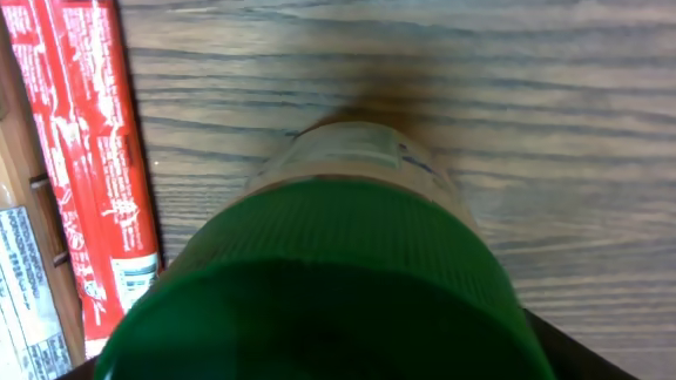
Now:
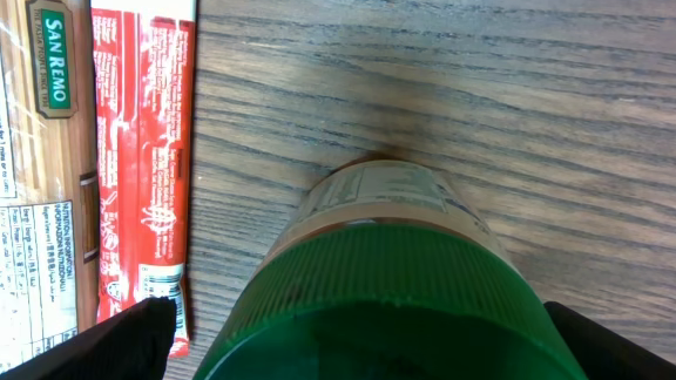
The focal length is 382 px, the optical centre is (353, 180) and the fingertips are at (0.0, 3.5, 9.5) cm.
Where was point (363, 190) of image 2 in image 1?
[313, 150]
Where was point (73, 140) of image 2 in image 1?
[12, 142]
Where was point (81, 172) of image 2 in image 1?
[30, 175]
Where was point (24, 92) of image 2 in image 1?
out of view
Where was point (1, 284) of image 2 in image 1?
out of view
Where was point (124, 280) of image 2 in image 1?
[99, 279]
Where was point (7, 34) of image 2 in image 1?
out of view
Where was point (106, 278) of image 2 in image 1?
[81, 279]
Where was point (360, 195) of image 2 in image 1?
[309, 155]
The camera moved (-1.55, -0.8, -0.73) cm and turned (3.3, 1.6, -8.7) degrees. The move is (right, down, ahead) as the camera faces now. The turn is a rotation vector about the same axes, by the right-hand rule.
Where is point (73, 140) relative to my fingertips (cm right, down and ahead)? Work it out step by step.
Same point in image 1: (12, 142)
Lens distortion: small
With the camera's turn undone = (12, 142) rotated by (-3.3, -1.6, 8.7) degrees = (4, 111)
Disparity in x = 4 - 73 = -69 px
Pixels from centre = 4 - 353 = -349 px
Depth = (focal length * move right - pixels from centre * move ahead) / disparity = (382 * (-1.55) - (-349) * (-0.73)) / (-69) = (-592.1 - 254.77) / (-69) = -846.87 / (-69) = 12.3 cm
Right of the camera = (x - centre x) * depth / focal length = (73 - 353) * 12.3 / 382 = -9.0 cm
Down from the camera = (y - centre y) * depth / focal length = (140 - 180) * 12.3 / 382 = -1.3 cm
From the fingertips = (right, down, depth) - fingertips = (-9.0, -1.3, 12.3) - (0.0, 3.5, 9.5) = (-9.0, -4.8, 2.8) cm
If I closed now, would that point be between the fingertips? no
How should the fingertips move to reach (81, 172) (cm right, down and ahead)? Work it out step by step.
Same point in image 1: (30, 175)
Lens distortion: small
With the camera's turn undone = (30, 175) rotated by (-3.3, -1.6, 8.7) degrees = (15, 146)
Disparity in x = 15 - 81 = -66 px
Pixels from centre = 15 - 353 = -338 px
Depth = (focal length * move right - pixels from centre * move ahead) / disparity = (382 * (-1.55) - (-338) * (-0.73)) / (-66) = (-592.1 - 246.74) / (-66) = -838.84 / (-66) = 12.7 cm
Right of the camera = (x - centre x) * depth / focal length = (81 - 353) * 12.7 / 382 = -9.0 cm
Down from the camera = (y - centre y) * depth / focal length = (172 - 180) * 12.7 / 382 = -0.3 cm
From the fingertips = (right, down, depth) - fingertips = (-9.0, -0.3, 12.7) - (0.0, 3.5, 9.5) = (-9.0, -3.8, 3.2) cm
If I closed now, would that point be between the fingertips? no
